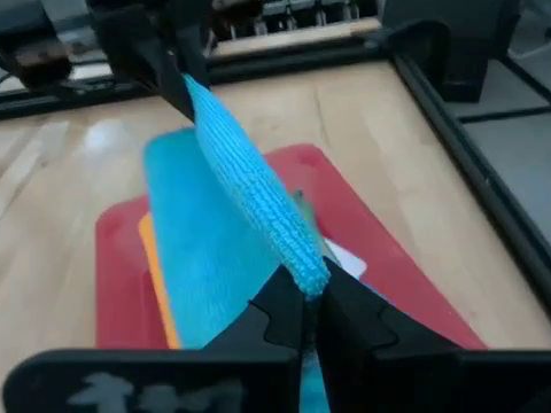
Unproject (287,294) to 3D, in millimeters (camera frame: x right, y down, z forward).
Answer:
(2, 19, 79)

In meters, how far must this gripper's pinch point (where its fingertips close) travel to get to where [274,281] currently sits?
0.03

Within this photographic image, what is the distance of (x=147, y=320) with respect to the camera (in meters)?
0.27

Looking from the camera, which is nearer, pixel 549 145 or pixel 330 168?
pixel 330 168

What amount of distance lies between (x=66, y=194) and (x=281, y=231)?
41.3 cm

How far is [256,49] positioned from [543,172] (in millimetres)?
1445

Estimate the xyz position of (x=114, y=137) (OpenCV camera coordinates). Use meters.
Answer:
(-0.224, -0.096, 0.511)

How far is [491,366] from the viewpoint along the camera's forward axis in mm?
35

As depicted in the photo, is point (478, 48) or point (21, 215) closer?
point (21, 215)

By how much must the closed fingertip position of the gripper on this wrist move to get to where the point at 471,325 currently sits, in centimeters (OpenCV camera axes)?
(12.4, 6.1, 14.2)

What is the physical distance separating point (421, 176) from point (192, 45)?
9.69 inches

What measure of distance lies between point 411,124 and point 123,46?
0.32m

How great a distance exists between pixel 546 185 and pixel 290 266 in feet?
5.71

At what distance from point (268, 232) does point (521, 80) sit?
8.110 feet

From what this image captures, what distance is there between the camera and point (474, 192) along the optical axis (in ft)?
1.10

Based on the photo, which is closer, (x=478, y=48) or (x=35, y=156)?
(x=35, y=156)

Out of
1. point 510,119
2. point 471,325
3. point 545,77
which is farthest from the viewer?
point 545,77

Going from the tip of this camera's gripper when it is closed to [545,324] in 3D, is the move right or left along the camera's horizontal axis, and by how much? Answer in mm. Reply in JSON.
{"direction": "right", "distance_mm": 169}

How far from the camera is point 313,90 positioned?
1.725 ft

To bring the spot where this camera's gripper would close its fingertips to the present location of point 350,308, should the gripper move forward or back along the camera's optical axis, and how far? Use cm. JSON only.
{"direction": "back", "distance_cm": 3.7}

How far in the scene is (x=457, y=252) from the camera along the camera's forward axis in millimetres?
296

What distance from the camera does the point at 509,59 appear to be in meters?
2.26

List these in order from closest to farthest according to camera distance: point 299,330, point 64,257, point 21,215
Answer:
point 299,330
point 64,257
point 21,215

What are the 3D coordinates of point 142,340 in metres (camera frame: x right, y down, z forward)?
(-0.094, 0.094, 0.259)

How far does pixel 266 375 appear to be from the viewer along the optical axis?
0.04 meters

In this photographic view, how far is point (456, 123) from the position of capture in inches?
15.35

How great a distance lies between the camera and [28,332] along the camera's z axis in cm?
29.5
